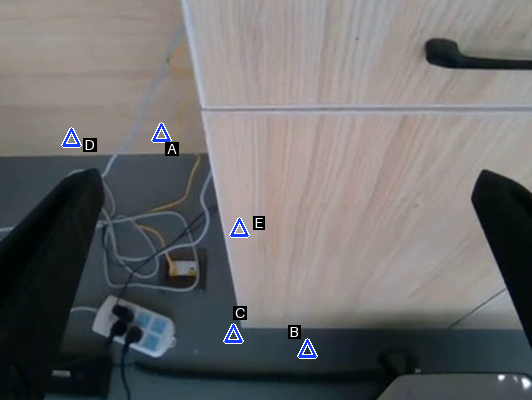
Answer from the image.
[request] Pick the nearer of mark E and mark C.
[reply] mark E
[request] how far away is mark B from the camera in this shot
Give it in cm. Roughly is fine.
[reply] 101
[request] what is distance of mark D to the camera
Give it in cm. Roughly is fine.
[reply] 114
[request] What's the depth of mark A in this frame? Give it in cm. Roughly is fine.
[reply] 112
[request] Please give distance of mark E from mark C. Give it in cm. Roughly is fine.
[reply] 52
